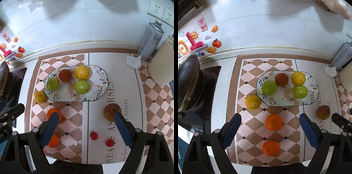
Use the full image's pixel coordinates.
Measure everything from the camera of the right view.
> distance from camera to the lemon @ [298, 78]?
approximately 307 mm
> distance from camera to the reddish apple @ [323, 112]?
approximately 258 mm
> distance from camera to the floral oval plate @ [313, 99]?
approximately 309 mm
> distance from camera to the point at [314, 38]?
approximately 315 mm
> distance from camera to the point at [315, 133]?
approximately 63 mm
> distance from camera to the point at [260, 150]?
approximately 255 mm
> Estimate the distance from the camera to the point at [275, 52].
approximately 436 mm
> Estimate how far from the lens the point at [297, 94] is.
approximately 296 mm
